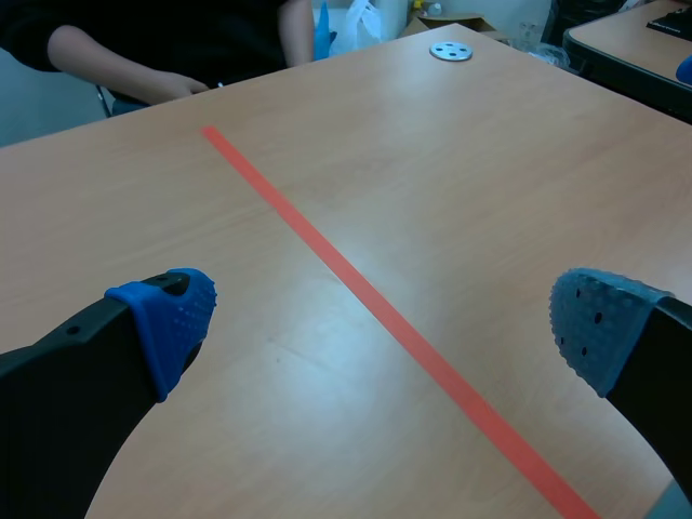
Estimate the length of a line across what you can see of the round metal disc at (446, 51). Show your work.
Actual size: about 6.8 cm
Edge pixels: (430, 51), (471, 51)
Apparent size = 471 - 430 = 41 px
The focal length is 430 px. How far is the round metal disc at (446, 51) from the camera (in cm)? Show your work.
Distance from the camera = focal length * actual size / apparent size = 430 * 6.8 / 41 = 71.3 cm
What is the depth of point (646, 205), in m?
0.470
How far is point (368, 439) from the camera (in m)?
0.302
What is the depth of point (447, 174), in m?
0.490
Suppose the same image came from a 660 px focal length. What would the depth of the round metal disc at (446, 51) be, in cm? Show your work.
Distance from the camera = focal length * actual size / apparent size = 660 * 6.8 / 41 = 109.5 cm
